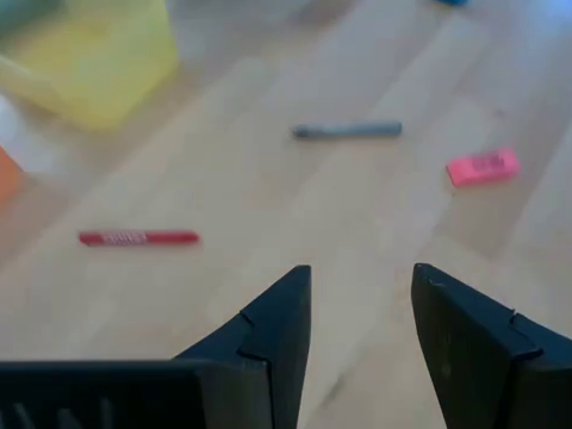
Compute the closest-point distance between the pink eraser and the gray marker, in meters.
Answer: 0.049 metres
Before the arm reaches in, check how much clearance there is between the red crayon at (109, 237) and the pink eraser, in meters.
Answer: 0.192 metres
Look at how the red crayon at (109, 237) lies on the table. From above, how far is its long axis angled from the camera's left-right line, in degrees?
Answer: 2 degrees
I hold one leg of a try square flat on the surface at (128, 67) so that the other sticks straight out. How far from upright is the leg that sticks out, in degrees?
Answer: 84 degrees
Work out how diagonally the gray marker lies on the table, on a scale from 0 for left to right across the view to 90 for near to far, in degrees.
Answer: 3 degrees
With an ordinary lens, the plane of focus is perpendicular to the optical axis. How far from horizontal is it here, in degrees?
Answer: 31 degrees
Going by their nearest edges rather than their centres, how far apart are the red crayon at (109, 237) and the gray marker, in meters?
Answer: 0.113 metres
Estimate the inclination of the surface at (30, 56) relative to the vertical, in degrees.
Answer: 88 degrees
